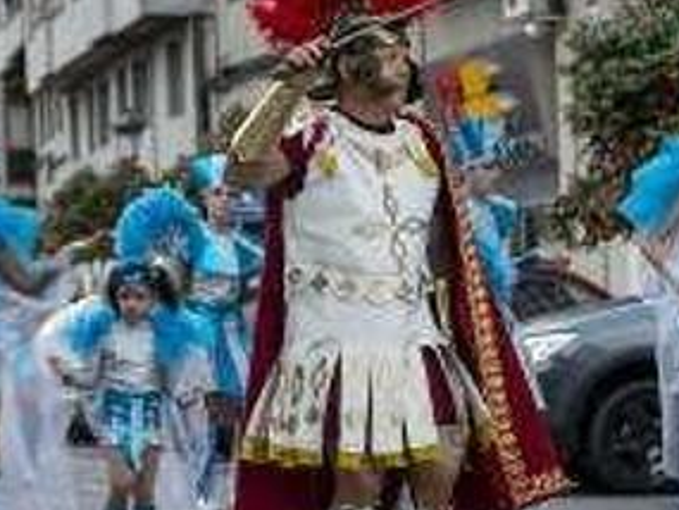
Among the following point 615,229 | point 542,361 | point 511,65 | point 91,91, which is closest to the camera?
point 542,361

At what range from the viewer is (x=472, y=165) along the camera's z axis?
11.7 metres

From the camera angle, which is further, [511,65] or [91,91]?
[91,91]

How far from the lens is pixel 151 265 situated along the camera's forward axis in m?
12.8

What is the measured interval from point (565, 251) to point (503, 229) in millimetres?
13338

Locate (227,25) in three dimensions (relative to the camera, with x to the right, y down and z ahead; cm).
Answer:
(-174, -359, 4618)

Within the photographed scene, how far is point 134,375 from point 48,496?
741mm

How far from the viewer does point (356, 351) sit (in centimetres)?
883

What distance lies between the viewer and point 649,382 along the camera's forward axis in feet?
52.9

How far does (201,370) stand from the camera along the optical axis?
13835 mm

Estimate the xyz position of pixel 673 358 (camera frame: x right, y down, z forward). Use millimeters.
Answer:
(1424, 444, 12548)

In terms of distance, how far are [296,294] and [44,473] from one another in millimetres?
4259

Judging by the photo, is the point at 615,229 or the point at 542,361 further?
the point at 615,229

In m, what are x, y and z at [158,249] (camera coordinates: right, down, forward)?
(-0.79, -0.03, 12.95)

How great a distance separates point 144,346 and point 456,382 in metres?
3.69

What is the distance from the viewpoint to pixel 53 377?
42.6 feet

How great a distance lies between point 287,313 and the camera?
29.7ft

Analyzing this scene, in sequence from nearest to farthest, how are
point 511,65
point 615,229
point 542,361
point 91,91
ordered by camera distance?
point 542,361
point 615,229
point 511,65
point 91,91

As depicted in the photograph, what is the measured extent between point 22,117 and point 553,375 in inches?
2316

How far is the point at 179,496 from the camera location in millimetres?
13887

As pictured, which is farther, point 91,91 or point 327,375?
point 91,91

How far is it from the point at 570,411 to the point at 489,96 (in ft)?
16.9

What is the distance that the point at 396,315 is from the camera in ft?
29.3
